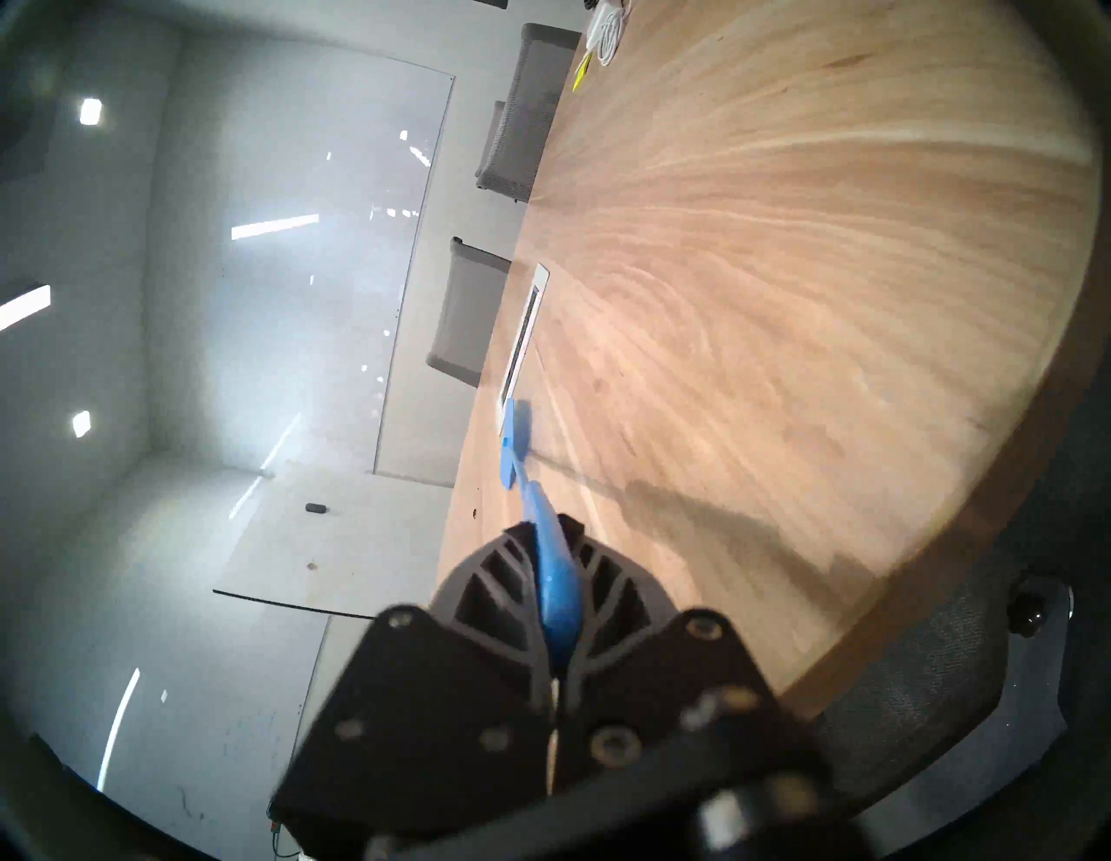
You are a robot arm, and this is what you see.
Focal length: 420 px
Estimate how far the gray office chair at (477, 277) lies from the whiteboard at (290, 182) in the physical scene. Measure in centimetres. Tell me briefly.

Going straight from the whiteboard at (290, 182) to the gray office chair at (477, 277) covers 205.6 cm.

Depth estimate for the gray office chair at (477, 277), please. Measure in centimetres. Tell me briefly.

The estimated depth of the gray office chair at (477, 277) from the camera is 125.2 cm.

